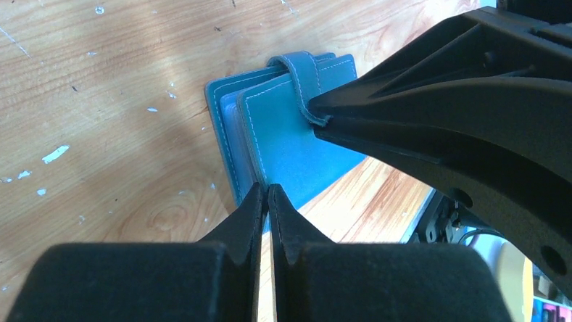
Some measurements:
(1) Which is closer to the end-of-arm tool, the small white scrap at (62, 148) or the wallet?
Solution: the wallet
